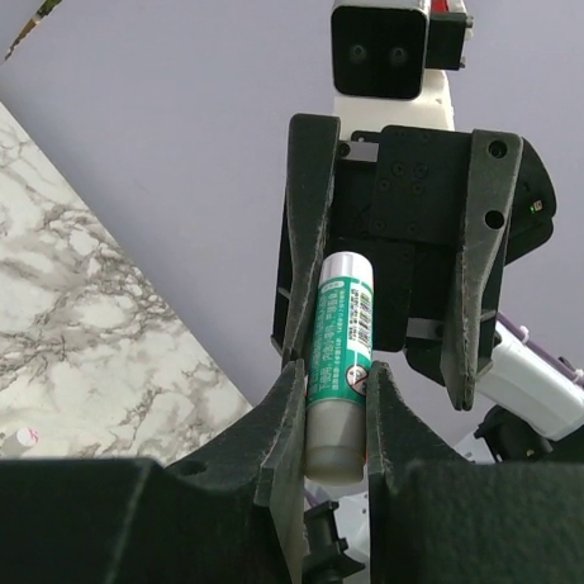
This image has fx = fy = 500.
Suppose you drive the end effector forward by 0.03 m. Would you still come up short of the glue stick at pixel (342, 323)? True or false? False.
